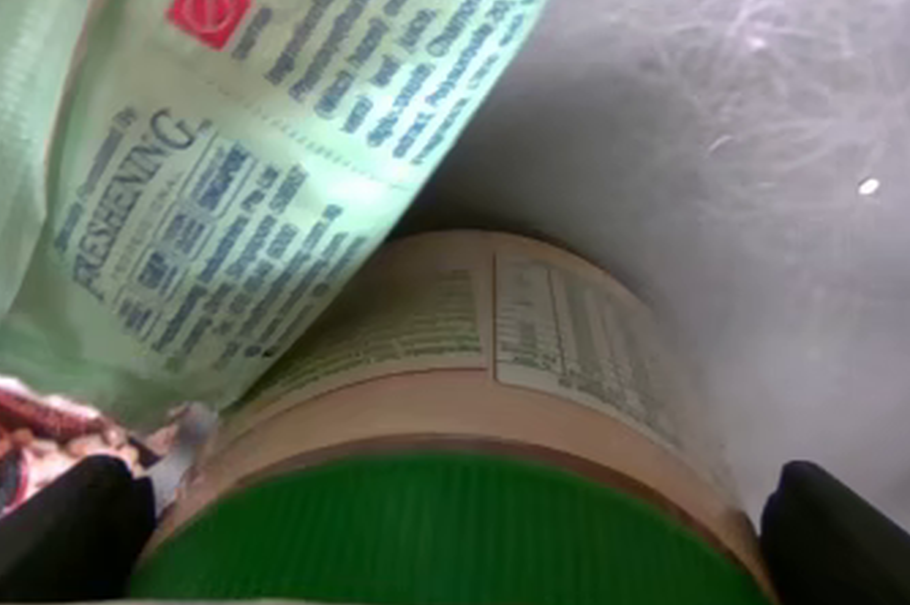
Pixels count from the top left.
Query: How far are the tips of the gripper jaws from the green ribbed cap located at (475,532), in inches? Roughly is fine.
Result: 1 in
